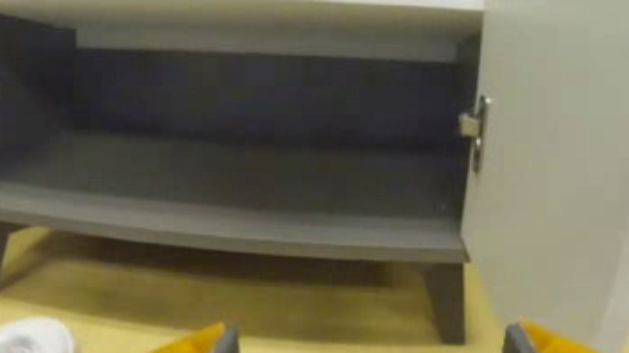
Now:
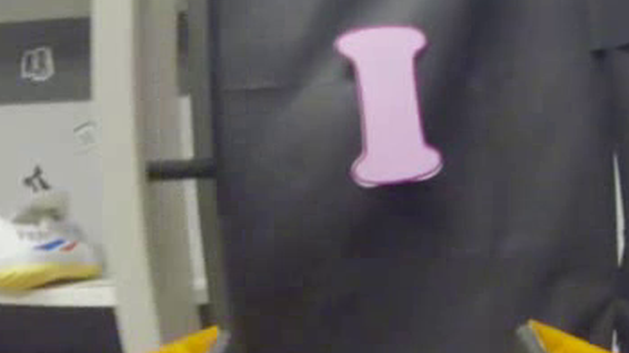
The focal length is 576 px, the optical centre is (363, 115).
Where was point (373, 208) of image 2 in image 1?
hidden
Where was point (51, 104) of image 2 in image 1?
out of view
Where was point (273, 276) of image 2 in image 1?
hidden
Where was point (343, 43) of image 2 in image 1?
out of view
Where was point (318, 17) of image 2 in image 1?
out of view
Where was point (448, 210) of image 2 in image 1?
out of view
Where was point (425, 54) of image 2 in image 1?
out of view
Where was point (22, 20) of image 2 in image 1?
out of view
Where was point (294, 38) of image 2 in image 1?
out of view
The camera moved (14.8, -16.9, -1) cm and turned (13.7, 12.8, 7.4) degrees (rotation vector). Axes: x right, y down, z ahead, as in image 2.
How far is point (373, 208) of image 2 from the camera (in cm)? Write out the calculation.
In image 1: hidden, so can't triangulate
Depth ≈ 102.3 cm
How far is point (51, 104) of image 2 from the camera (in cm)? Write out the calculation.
In image 1: out of view, so can't triangulate
Depth ≈ 68.0 cm
